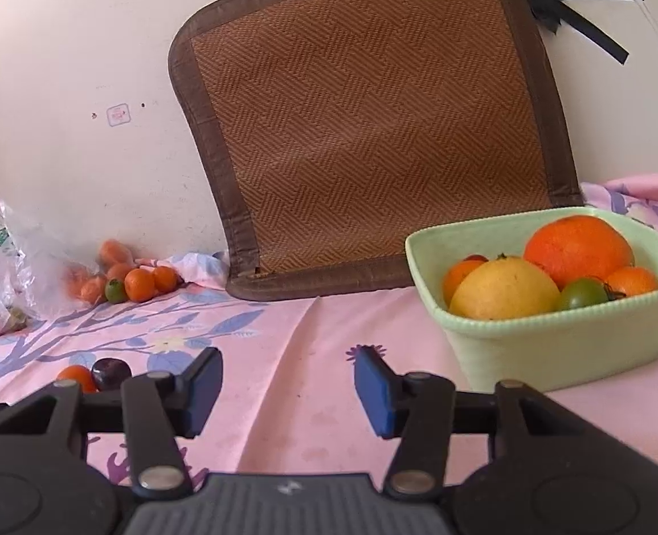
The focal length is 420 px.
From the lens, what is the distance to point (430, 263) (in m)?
0.308

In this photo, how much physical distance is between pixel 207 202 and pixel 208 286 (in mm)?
102

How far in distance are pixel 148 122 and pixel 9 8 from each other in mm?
325

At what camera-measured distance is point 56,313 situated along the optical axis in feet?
1.311

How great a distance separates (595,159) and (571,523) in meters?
0.455

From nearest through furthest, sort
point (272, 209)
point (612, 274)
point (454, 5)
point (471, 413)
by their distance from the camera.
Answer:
point (471, 413)
point (612, 274)
point (454, 5)
point (272, 209)

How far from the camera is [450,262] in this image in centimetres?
31.6

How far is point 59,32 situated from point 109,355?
1.408ft

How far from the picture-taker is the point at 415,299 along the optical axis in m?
0.318

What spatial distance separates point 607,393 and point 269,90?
0.391 meters

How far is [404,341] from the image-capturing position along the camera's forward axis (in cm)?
26.7

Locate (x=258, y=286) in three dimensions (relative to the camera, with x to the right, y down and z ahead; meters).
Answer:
(-0.067, 0.018, 0.404)

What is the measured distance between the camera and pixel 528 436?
0.068m

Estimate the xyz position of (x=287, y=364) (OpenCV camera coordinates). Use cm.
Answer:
(-2.5, 6.1, 26.1)

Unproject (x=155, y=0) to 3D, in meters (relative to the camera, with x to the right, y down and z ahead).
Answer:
(-0.192, -0.308, 0.388)

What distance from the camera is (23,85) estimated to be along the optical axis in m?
0.443

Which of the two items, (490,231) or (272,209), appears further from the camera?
(272,209)

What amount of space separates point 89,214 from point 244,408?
41.8 centimetres

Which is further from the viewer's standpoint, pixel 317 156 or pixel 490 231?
pixel 317 156

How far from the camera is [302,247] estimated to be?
0.450 metres

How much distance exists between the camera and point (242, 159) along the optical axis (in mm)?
437

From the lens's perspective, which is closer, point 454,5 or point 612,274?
point 612,274

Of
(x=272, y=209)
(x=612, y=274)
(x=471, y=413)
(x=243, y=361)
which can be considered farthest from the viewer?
(x=272, y=209)
